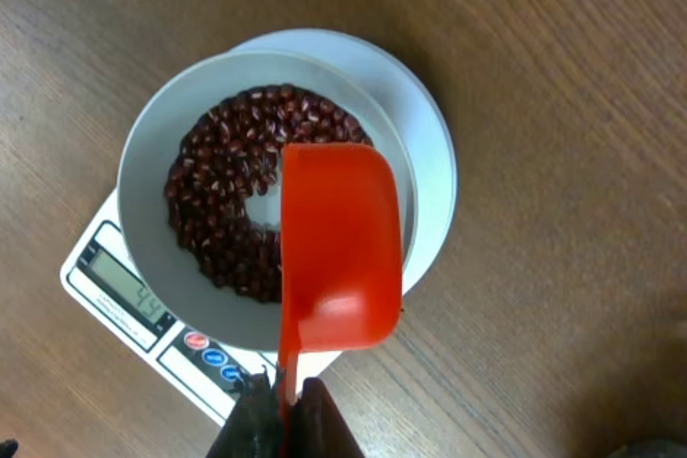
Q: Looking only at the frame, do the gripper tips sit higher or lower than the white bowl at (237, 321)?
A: lower
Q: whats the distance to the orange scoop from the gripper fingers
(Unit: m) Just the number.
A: 0.036
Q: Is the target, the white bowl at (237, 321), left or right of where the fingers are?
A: left
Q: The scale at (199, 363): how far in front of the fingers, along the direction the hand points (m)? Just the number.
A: 0.151
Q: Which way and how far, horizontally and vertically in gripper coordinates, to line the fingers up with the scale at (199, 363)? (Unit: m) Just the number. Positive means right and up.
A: (-0.057, -0.121)
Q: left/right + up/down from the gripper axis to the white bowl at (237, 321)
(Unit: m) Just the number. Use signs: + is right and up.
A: (-0.026, -0.059)
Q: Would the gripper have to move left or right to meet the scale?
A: left
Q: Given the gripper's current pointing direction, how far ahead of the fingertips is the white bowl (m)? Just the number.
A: 0.108
